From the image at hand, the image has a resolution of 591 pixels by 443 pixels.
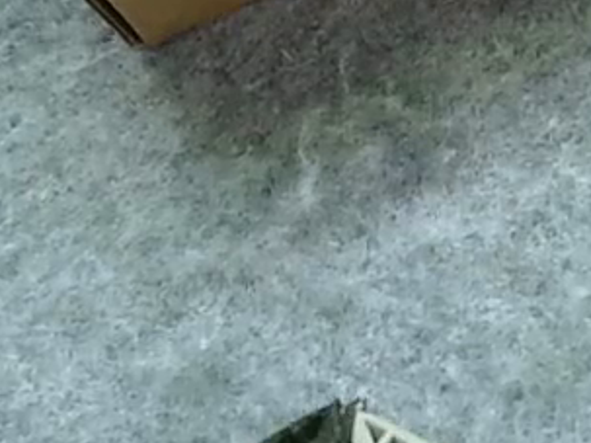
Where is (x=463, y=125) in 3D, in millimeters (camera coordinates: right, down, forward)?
(29, -17, 153)

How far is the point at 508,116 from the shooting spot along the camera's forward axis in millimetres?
151

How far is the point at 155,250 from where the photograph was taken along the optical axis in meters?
0.16

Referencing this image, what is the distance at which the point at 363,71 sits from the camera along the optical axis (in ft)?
0.53

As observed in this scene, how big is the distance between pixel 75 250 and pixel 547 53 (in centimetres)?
9.1

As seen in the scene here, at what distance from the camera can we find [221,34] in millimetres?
170

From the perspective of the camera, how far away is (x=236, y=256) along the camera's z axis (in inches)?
6.19

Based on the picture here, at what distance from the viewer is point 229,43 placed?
169 millimetres

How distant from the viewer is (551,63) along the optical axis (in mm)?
151

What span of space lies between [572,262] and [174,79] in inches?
3.17

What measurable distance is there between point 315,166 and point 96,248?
0.04 metres

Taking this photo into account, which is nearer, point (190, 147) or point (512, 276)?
point (512, 276)

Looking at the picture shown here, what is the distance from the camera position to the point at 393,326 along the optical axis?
146 mm

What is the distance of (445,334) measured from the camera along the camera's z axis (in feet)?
0.47

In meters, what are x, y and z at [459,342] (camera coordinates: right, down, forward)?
(0.027, 0.020, 0.142)

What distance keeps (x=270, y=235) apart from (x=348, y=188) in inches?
0.63

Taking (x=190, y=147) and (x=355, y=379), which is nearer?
(x=355, y=379)

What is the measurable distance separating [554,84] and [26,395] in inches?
4.23

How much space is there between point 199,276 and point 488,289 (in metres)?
0.05

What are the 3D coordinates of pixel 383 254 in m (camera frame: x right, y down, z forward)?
(0.015, 0.006, 0.150)

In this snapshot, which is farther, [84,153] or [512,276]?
[84,153]
